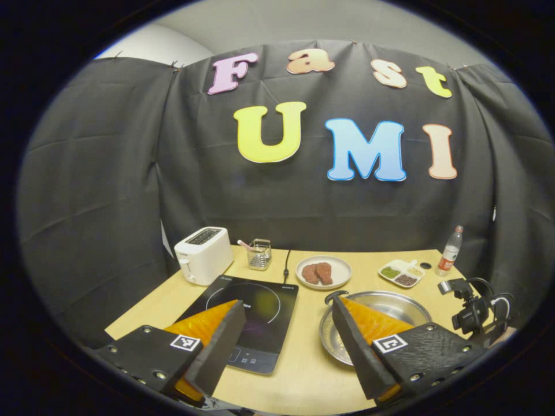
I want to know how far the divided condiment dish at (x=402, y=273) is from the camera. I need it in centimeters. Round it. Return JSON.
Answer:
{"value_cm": 57}
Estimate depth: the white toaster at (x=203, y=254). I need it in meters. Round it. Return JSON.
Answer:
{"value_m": 0.59}
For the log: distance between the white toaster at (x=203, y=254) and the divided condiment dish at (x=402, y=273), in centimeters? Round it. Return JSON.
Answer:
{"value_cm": 76}
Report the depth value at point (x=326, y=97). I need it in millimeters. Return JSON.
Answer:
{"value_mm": 728}
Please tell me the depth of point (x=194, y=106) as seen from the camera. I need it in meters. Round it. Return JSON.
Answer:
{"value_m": 0.88}
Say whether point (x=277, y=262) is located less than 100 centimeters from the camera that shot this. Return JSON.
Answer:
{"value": true}
